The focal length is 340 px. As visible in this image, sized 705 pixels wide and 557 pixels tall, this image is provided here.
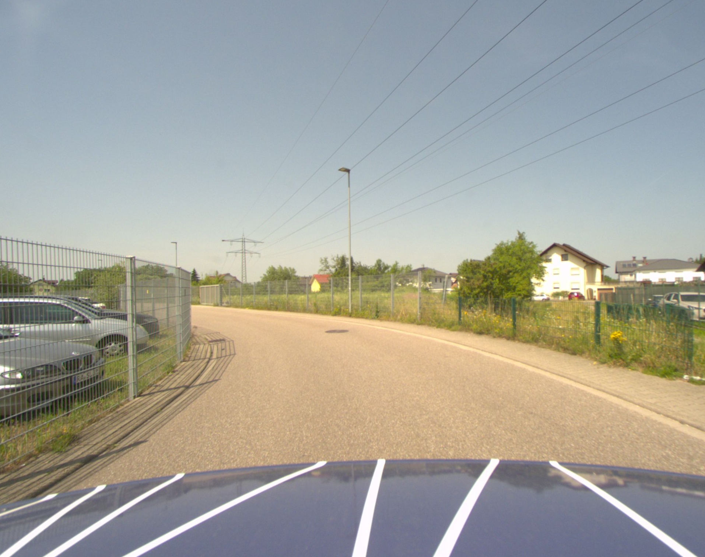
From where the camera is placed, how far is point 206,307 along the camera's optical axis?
1260 inches

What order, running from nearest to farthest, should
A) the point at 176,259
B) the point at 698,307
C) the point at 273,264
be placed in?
the point at 698,307
the point at 176,259
the point at 273,264

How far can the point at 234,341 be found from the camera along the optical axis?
461 inches

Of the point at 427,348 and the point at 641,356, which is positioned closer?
the point at 641,356

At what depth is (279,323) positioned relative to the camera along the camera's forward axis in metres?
16.4

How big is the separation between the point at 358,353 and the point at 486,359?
3150 mm

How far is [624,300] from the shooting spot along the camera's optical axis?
30204 millimetres

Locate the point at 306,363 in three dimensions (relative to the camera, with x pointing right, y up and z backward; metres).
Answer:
(-1.03, -1.95, -7.81)

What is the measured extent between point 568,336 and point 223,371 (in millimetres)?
8008

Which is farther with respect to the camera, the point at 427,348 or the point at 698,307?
the point at 698,307

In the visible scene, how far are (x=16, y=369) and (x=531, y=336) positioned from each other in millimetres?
8781

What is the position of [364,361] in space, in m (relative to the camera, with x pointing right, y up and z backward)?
(0.29, -1.90, -7.56)

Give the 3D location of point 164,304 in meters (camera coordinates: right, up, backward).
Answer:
(-3.58, -0.51, -6.81)

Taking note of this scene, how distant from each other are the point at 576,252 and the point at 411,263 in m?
32.2

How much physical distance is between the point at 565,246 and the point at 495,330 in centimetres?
6811

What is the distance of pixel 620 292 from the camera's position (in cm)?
3039

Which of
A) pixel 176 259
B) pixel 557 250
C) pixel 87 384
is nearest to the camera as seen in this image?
pixel 87 384

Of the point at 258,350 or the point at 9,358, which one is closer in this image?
the point at 9,358

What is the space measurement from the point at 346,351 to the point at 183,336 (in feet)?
13.7

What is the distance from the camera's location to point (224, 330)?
1470 cm

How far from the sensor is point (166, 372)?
679 centimetres

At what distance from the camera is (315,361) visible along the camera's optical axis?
7942 millimetres

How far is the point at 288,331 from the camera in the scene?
1359 cm
